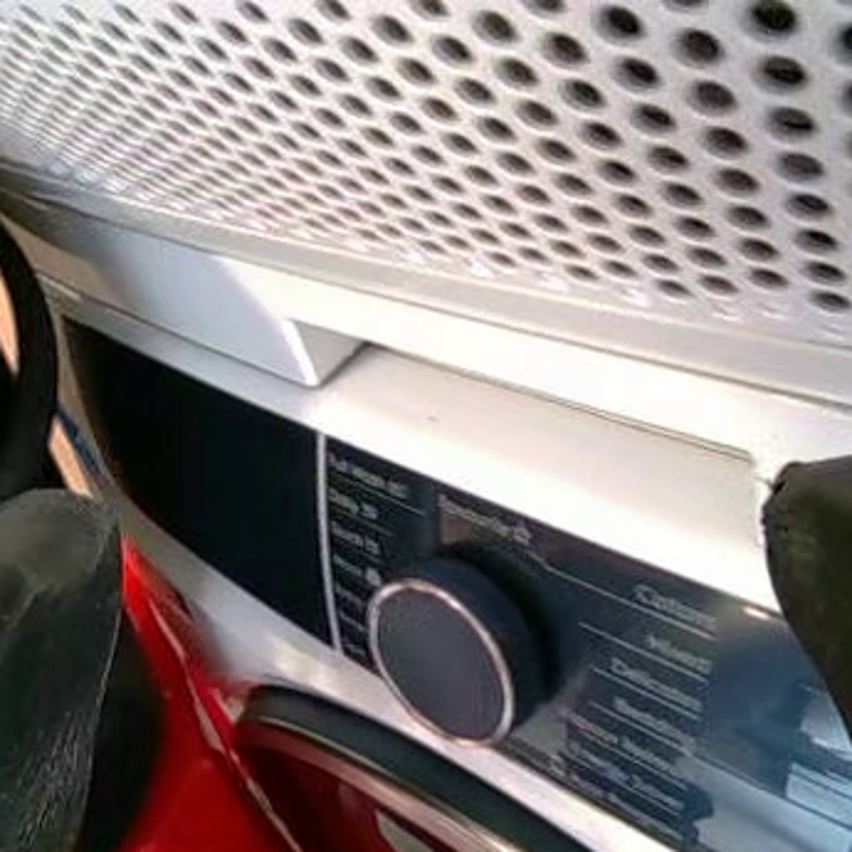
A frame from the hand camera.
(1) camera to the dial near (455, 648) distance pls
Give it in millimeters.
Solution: Approximately 243 mm.
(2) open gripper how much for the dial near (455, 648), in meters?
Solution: Approximately 0.046 m.
